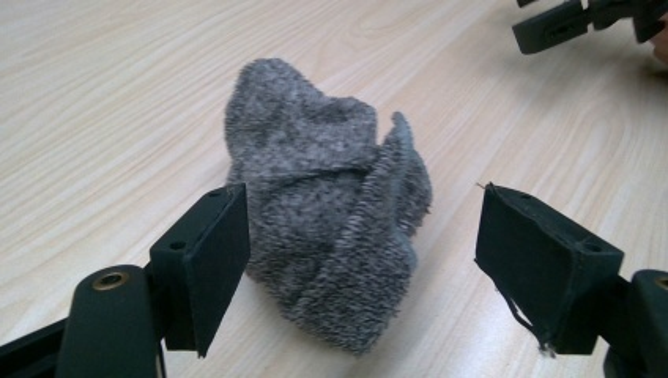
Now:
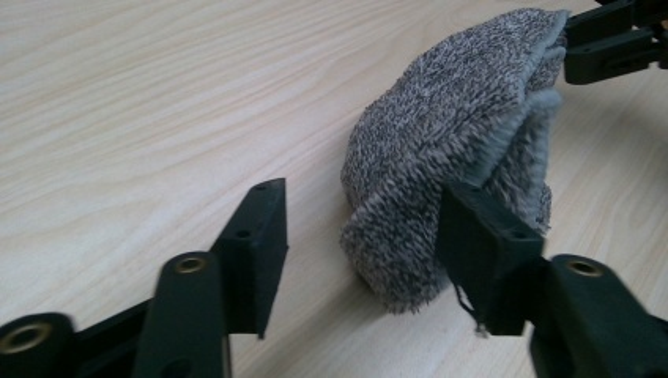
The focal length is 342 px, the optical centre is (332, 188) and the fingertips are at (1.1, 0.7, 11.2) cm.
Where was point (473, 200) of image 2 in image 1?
[190, 274]
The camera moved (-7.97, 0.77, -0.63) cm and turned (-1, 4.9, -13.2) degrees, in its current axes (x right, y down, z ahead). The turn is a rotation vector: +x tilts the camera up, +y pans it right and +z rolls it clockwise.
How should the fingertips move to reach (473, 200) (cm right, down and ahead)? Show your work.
In image 1: (190, 274)
Lens distortion: small
Without the rotation = (190, 274) rotated by (1, -4.9, 13.2) degrees = (139, 232)
Shift in x = 139 - 473 = -334 px
Pixels from centre = 139 - 332 = -193 px
Depth = (focal length × move right - pixels from centre × move ahead) / shift = (342 × (-7.97) - (-193) × (-0.63)) / (-334) = (-2725.74 - 121.59) / (-334) = -2847.33 / (-334) = 8.5 cm
Right of the camera = (x - centre x) × depth / focal length = (473 - 332) × 8.5 / 342 = 3.5 cm
Down from the camera = (y - centre y) × depth / focal length = (200 - 188) × 8.5 / 342 = 0.3 cm
From the fingertips = (right, down, depth) - fingertips = (3.5, 0.3, 8.5) - (1.1, 0.7, 11.2) = (2.4, -0.4, -2.7) cm
Between the fingers? maybe
